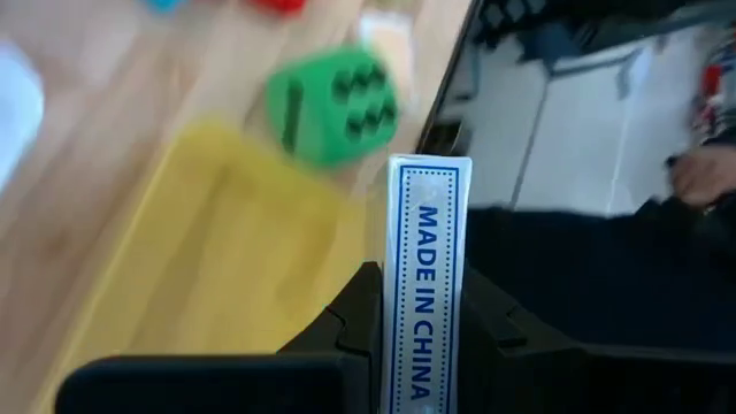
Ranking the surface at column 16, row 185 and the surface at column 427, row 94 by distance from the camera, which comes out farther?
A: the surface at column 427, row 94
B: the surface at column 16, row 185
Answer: A: the surface at column 427, row 94
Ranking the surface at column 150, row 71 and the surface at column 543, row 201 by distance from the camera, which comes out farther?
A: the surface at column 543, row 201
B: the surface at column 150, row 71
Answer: A: the surface at column 543, row 201
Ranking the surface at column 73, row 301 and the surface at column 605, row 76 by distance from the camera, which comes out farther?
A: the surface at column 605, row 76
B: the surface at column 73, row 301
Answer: A: the surface at column 605, row 76
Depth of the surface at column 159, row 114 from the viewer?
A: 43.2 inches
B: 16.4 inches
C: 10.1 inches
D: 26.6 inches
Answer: C: 10.1 inches
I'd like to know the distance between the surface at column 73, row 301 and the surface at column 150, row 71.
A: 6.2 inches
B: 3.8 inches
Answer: A: 6.2 inches
